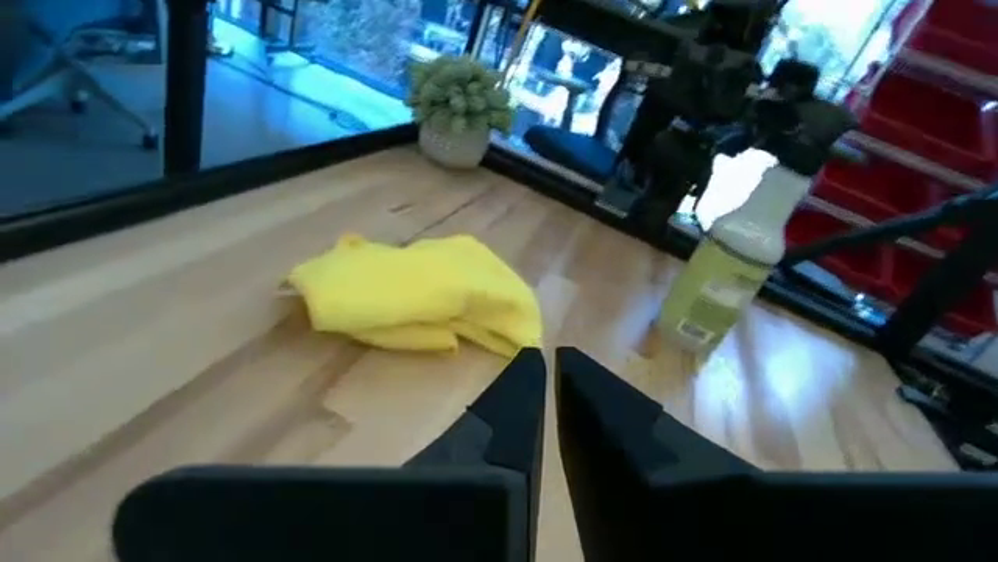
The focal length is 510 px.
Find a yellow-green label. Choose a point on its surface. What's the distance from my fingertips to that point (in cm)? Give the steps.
Where the fingertips would meet: at (550, 375), depth ~ 11.0 cm
Yellow-green label: at (714, 288), depth ~ 45.8 cm
Forward = object depth - fingertip depth = 45.8 - 11.0 = 34.8 cm
Right of the fingertips ~ 18.2 cm
Down from the fingertips ~ -1.8 cm
Straight-line distance = sqrt(forward**2 + right**2 + down**2) = sqrt(34.8**2 + 18.2**2 + (-1.8)**2) = 39.3 cm
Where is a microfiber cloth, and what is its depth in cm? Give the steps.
Location: (431, 291)
Edges: (288, 283), (536, 299)
Size in pixels = sqrt((536 - 288)**2 + (299 - 283)**2) = 249 px
Real size ~ 17.9 cm
Depth = focal length * real size / size in pixels = 510 * 17.9 / 249 = 36.7 cm
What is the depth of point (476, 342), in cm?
38.7
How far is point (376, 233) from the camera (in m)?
0.484
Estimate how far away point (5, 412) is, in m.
0.230
